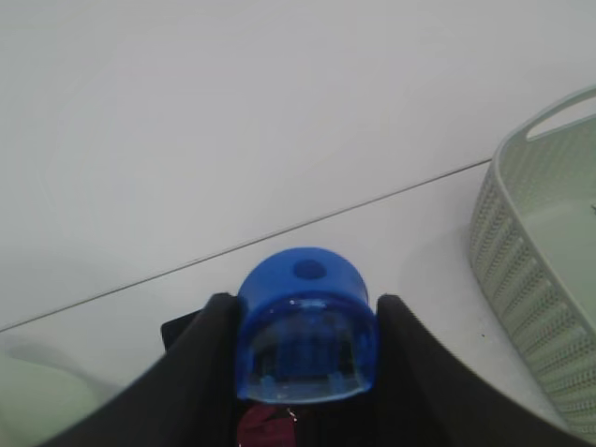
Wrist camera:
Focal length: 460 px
farther item, the surface at column 36, row 434 vs the surface at column 233, row 177: the surface at column 233, row 177
real distance the surface at column 204, row 55 to the surface at column 202, row 220: 16.9 centimetres
measured depth of the surface at column 232, row 365: 10.7 centimetres
the surface at column 202, row 220 depth: 32.1 centimetres
d(the surface at column 538, row 345, the surface at column 233, row 177): 21.9 centimetres
the surface at column 191, row 308 depth from viewpoint: 28.9 centimetres
the surface at column 204, row 55 depth from viewpoint: 40.4 centimetres
distance from camera to the surface at column 538, row 345: 23.9 centimetres
